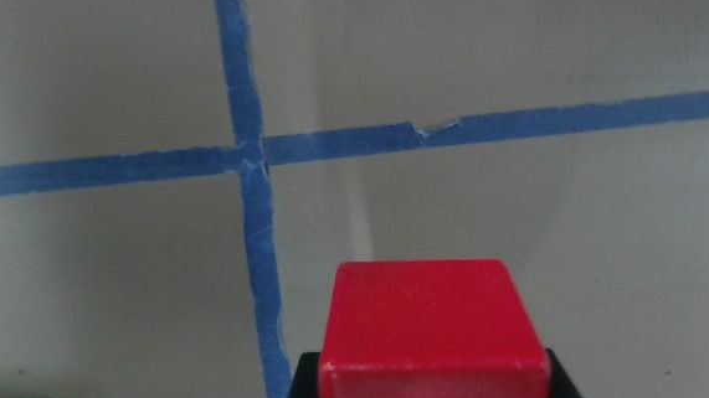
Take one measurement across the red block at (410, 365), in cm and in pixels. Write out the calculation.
Physical size ≈ 5.3 cm
Endpoints: (319, 365), (548, 365)
Apparent size = 548 - 319 = 229 px
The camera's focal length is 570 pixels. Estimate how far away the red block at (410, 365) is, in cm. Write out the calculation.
Depth = focal length × physical size / apparent size = 570 × 5.3 / 229 = 13.2 cm
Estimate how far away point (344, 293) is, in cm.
16.1
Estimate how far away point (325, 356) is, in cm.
13.6
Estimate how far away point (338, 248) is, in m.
0.203
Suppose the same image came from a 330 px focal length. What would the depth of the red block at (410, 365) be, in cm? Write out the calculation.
Depth = focal length × physical size / apparent size = 330 × 5.3 / 229 = 7.6 cm
